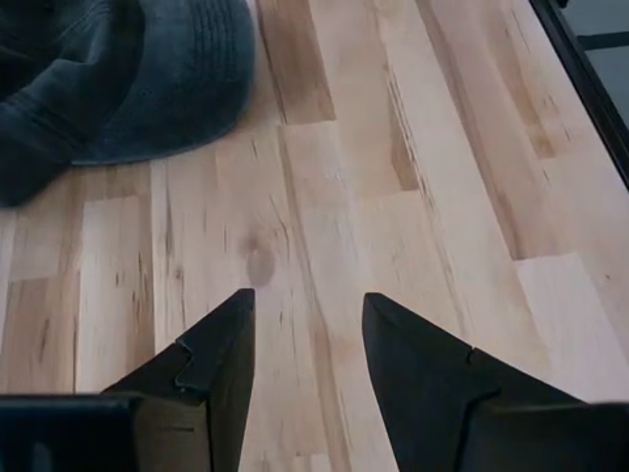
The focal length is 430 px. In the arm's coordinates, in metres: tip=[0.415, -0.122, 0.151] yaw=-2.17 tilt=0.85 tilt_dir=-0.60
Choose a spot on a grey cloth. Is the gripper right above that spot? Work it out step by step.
Grey cloth: pixel (17, 89)
Going straight down, the gripper lands at: (300, 397)
Error right in the image ≈ -0.172 m
Error up in the image ≈ 0.167 m
Image right, in the arm's axes = (cos(yaw), sin(yaw)) = (cos(-2.17), sin(-2.17)) = (-0.564, -0.826)
Image up, in the arm's axes = (-sin(yaw), cos(yaw)) = (0.826, -0.564)
Move = error right × image right + error up × image up = -0.172 × (-0.564, -0.826) + 0.167 × (0.826, -0.564) = (0.235, 0.048) m
Target = tip + move = (0.415, -0.122) + (0.235, 0.048) = (0.650, -0.074) m
Length of the move = √(0.235² + 0.048²) = 0.240 m
Lined up (within 0.02 m)? 0.240 ≥ 0.02, so no
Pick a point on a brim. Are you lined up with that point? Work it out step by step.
Brim: pixel (180, 110)
Going straight down, the gripper lands at: (300, 397)
Error right in the image ≈ -0.079 m
Error up in the image ≈ 0.175 m
Image right, in the arm's axes = (cos(yaw), sin(yaw)) = (cos(-2.17), sin(-2.17)) = (-0.564, -0.826)
Image up, in the arm's axes = (-sin(yaw), cos(yaw)) = (0.826, -0.564)
Move = error right × image right + error up × image up = -0.079 × (-0.564, -0.826) + 0.175 × (0.826, -0.564) = (0.189, -0.033) m
Target = tip + move = (0.415, -0.122) + (0.189, -0.033) = (0.604, -0.155) m
Length of the move = √(0.189² + (-0.033)²) = 0.192 m
Lined up (within 0.02 m)? 0.192 ≥ 0.02, so no
